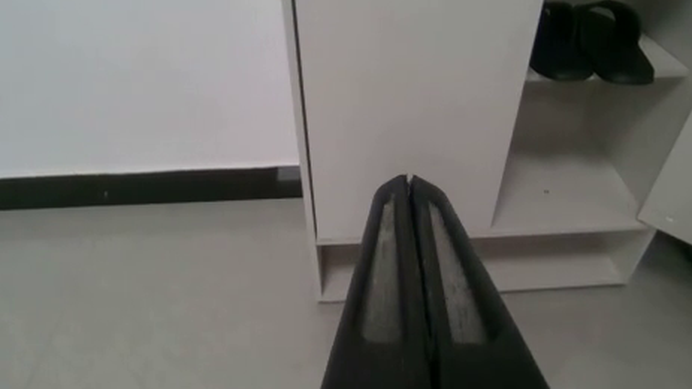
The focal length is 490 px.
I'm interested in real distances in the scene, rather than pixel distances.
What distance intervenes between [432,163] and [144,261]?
0.598 m

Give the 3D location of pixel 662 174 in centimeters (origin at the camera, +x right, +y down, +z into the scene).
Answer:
(47.0, -3.0, 70.2)

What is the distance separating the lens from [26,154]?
975mm

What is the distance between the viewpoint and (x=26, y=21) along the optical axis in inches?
32.25

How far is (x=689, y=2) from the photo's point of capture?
66.7cm

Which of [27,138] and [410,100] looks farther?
[27,138]

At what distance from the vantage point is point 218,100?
917 millimetres

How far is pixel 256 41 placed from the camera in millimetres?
848

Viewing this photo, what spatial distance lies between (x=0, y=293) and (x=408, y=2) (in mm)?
875

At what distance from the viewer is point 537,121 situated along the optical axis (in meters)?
0.959

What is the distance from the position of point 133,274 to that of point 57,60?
39.1 cm

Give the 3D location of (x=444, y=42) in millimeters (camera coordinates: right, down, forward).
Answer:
(110, -167, 543)

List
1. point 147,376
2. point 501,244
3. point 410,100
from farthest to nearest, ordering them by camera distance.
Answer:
point 501,244
point 147,376
point 410,100

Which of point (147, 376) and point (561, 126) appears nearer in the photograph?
point (147, 376)

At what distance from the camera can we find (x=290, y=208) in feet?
3.358

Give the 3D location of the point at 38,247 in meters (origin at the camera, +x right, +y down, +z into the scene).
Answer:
(-0.597, 0.104, 0.978)

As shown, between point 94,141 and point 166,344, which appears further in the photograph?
point 94,141

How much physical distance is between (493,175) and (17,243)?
0.914 m

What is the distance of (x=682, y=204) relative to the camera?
70.3cm

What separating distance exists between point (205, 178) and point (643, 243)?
0.816 m

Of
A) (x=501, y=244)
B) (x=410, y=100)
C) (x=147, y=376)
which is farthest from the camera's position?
(x=501, y=244)

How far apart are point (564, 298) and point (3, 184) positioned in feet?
3.624

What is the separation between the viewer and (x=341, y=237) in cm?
72.0
